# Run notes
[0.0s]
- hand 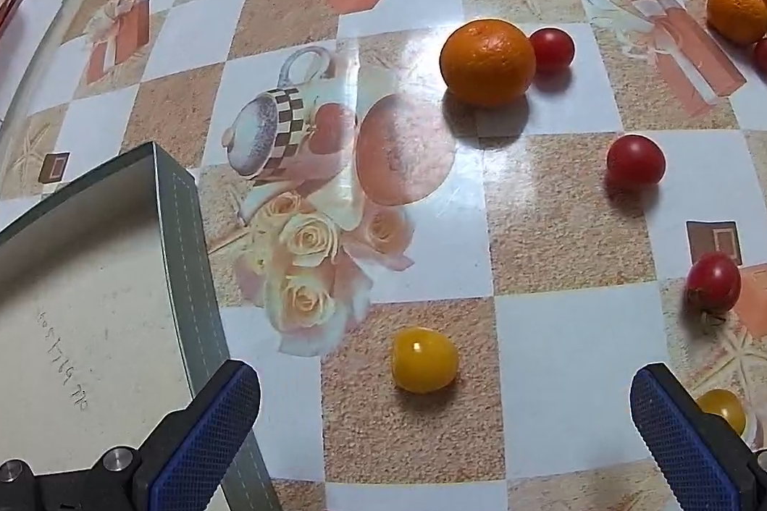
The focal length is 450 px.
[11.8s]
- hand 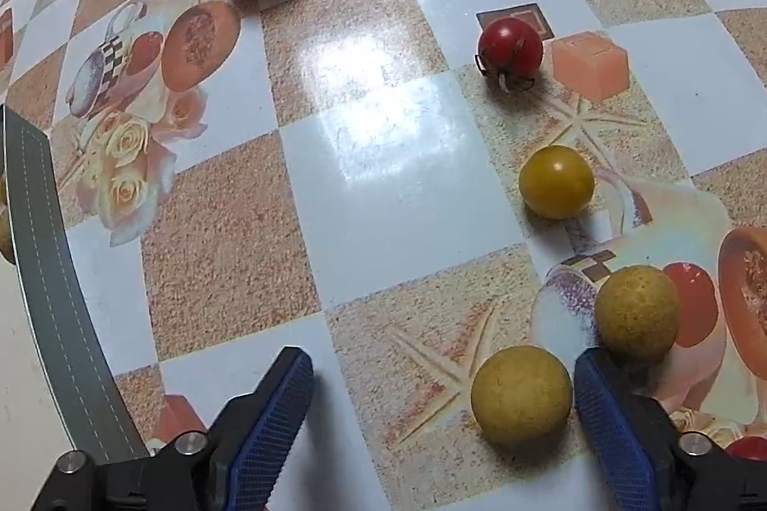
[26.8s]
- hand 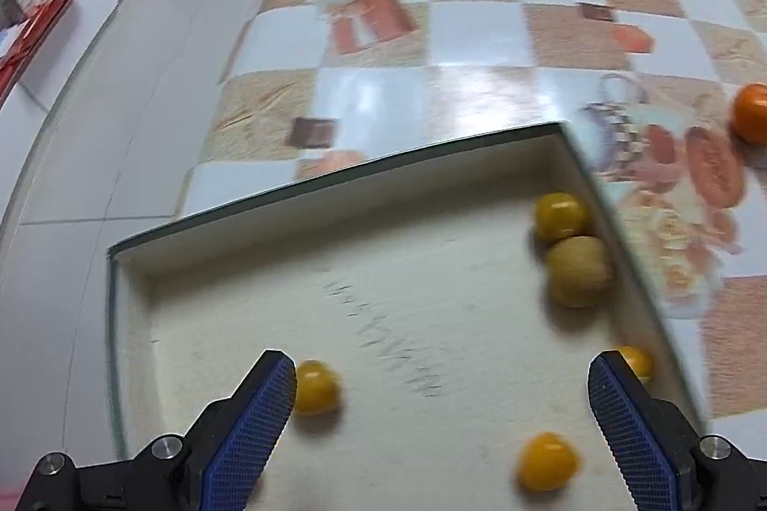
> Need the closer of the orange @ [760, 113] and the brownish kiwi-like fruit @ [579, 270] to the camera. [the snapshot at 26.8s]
the brownish kiwi-like fruit
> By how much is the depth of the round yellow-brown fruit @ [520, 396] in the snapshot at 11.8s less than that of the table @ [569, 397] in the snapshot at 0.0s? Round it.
0.04 m
